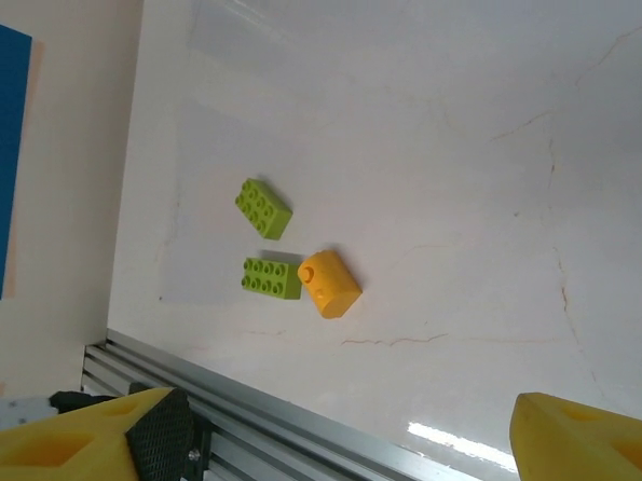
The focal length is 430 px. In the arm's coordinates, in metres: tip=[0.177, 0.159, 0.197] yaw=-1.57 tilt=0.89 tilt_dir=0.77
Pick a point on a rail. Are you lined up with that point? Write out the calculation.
Rail: at (322, 431)
Going straight down, the gripper lands at: (569, 353)
Offset right in the picture ≈ -0.197 m
Offset up in the picture ≈ -0.078 m
Picture right, in the arm's axes = (cos(yaw), sin(yaw)) = (cos(-1.57), sin(-1.57)) = (0.001, -1.000)
Picture up, in the arm's axes = (-sin(yaw), cos(yaw)) = (1.000, 0.001)
Move = offset right * picture right + offset up * picture up = -0.197 * (0.001, -1.000) + (-0.078) * (1.000, 0.001) = (-0.078, 0.197) m
Goal = tip + move = (0.177, 0.159) + (-0.078, 0.197) = (0.099, 0.356) m
Length of the move = sqrt((-0.078)^2 + 0.197^2) = 0.212 m
Lined up (within 0.02 m)? 0.212 >= 0.02, so no
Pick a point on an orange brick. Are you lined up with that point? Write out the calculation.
Orange brick: at (329, 284)
Going straight down, the gripper lands at: (569, 353)
Offset right in the picture ≈ -0.160 m
Offset up in the picture ≈ 0.044 m
Picture right, in the arm's axes = (cos(yaw), sin(yaw)) = (cos(-1.57), sin(-1.57)) = (0.001, -1.000)
Picture up, in the arm's axes = (-sin(yaw), cos(yaw)) = (1.000, 0.001)
Move = offset right * picture right + offset up * picture up = -0.160 * (0.001, -1.000) + 0.044 * (1.000, 0.001) = (0.044, 0.160) m
Goal = tip + move = (0.177, 0.159) + (0.044, 0.160) = (0.221, 0.319) m
Length of the move = sqrt(0.044^2 + 0.160^2) = 0.166 m
Lined up (within 0.02 m)? 0.166 >= 0.02, so no
